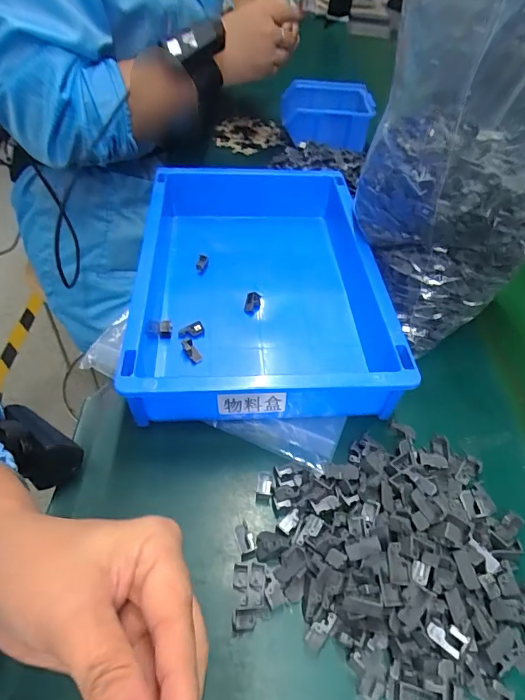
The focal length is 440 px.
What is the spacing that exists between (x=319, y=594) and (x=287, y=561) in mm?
26

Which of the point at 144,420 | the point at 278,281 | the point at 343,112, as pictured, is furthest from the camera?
the point at 343,112

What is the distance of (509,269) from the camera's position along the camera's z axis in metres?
0.37

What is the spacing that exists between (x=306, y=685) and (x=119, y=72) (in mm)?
589

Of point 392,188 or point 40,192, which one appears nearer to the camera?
point 392,188

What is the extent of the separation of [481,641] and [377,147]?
34.3 centimetres

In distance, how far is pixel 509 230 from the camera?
0.35 meters

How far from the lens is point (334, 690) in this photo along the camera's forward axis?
243 mm

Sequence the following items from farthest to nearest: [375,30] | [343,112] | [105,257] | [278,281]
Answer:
[375,30], [105,257], [343,112], [278,281]

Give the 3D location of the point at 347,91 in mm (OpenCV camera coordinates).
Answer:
(137, -414, 698)

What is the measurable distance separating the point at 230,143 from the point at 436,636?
665 mm

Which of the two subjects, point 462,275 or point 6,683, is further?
point 462,275

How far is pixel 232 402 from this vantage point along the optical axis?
320 mm

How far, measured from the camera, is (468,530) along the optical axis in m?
0.28

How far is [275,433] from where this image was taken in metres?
0.34

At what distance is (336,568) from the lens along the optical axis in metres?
0.27

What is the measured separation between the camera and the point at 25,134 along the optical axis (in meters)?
0.49

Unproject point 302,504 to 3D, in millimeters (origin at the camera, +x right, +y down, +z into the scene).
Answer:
(27, 106, 298)

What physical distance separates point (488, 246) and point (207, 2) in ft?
1.75

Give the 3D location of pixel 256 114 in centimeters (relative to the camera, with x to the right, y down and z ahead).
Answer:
(-1.1, -40.8, 75.4)

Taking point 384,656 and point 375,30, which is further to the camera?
point 375,30

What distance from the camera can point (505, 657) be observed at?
9.66 inches

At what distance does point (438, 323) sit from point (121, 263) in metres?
0.50
